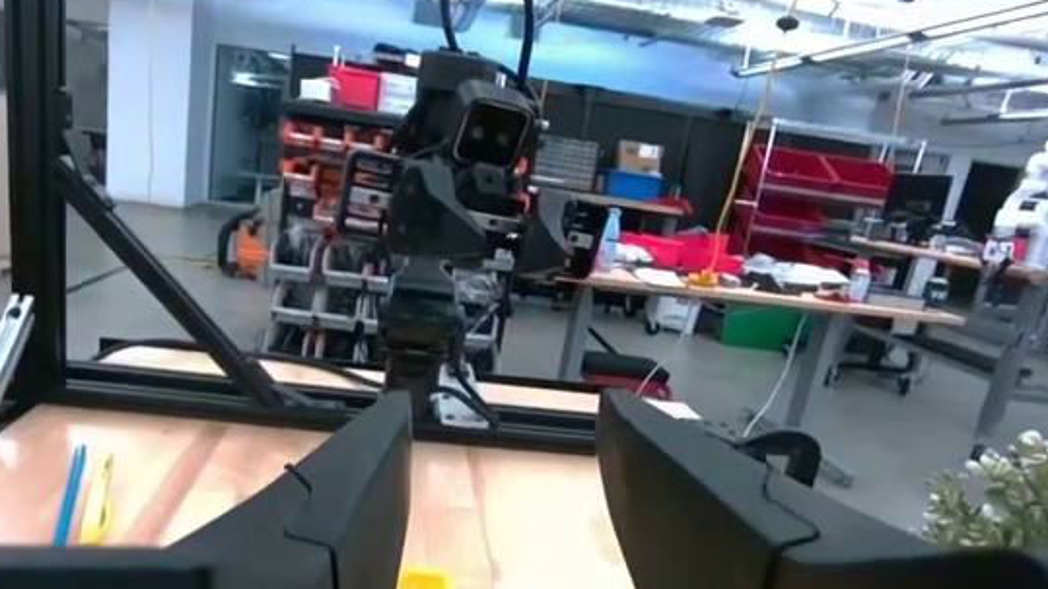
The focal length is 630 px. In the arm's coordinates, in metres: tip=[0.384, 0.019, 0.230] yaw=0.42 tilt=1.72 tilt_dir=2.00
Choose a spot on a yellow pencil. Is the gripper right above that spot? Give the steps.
Yellow pencil: pixel (96, 519)
Going straight down, the gripper lands: below the image
Error right in the image ≈ -0.229 m
Error up in the image ≈ 0.299 m
Image right, in the arm's axes = (cos(yaw), sin(yaw)) = (cos(0.42), sin(0.42)) = (0.913, 0.408)
Image up, in the arm's axes = (-sin(yaw), cos(yaw)) = (-0.408, 0.913)
Move = error right × image right + error up × image up = -0.229 × (0.913, 0.408) + 0.299 × (-0.408, 0.913) = (-0.331, 0.180) m
Target = tip + move = (0.384, 0.019) + (-0.331, 0.180) = (0.053, 0.199) m
Length of the move = √((-0.331)² + 0.180²) = 0.377 m
Lined up (within 0.02 m)? 0.377 ≥ 0.02, so no
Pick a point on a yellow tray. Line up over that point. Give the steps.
Yellow tray: pixel (428, 586)
Going straight down, the gripper lands: below the image
Error right in the image ≈ 0.005 m
Error up in the image ≈ 0.208 m
Image right, in the arm's axes = (cos(yaw), sin(yaw)) = (cos(0.42), sin(0.42)) = (0.913, 0.408)
Image up, in the arm's axes = (-sin(yaw), cos(yaw)) = (-0.408, 0.913)
Move = error right × image right + error up × image up = 0.005 × (0.913, 0.408) + 0.208 × (-0.408, 0.913) = (-0.080, 0.192) m
Target = tip + move = (0.384, 0.019) + (-0.080, 0.192) = (0.304, 0.211) m
Length of the move = √((-0.080)² + 0.192²) = 0.208 m
Lined up before moving (within 0.02 m)? 0.208 ≥ 0.02, so no
